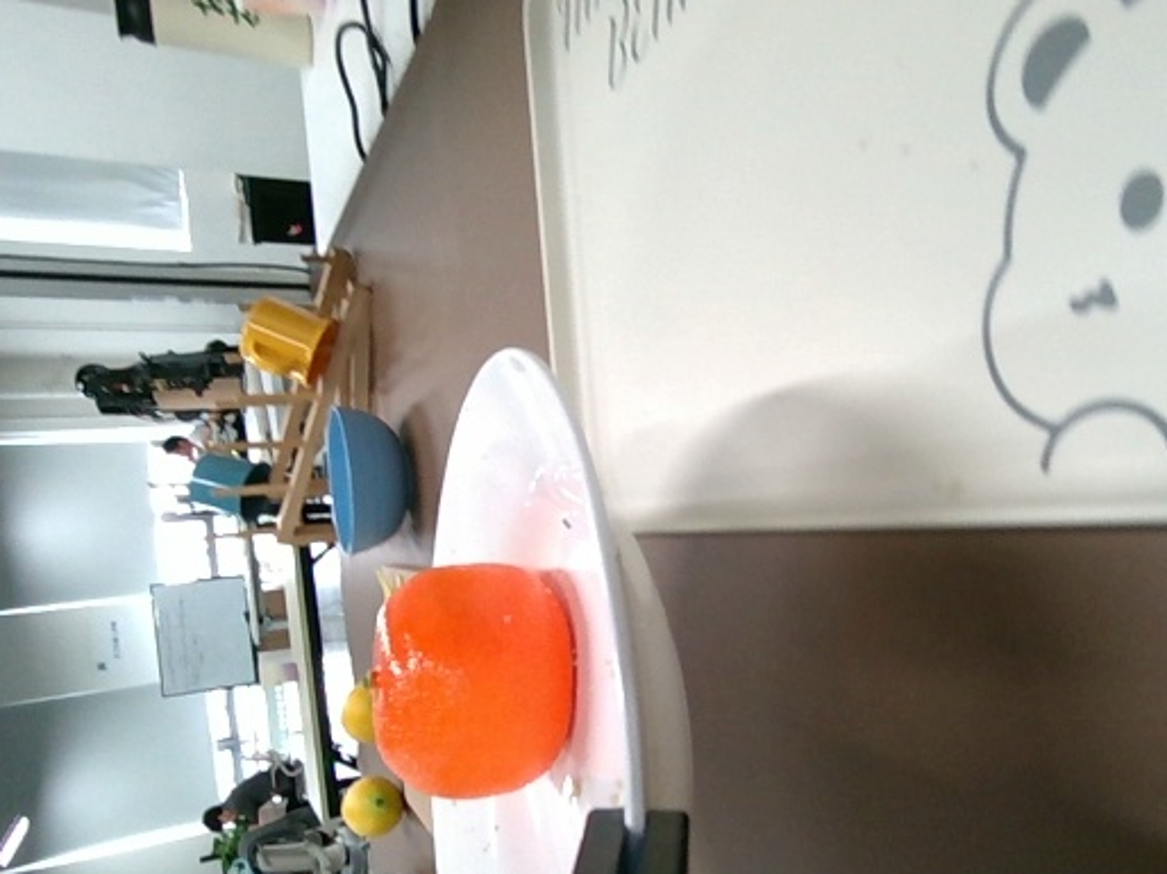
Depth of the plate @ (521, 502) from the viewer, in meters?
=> 0.277 meters, roughly.
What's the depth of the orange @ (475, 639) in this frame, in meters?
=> The camera is 0.239 meters from the orange @ (475, 639).
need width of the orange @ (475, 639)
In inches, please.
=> Somewhere near 2.2 inches.
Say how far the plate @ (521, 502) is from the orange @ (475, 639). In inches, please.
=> The distance is about 2.2 inches.
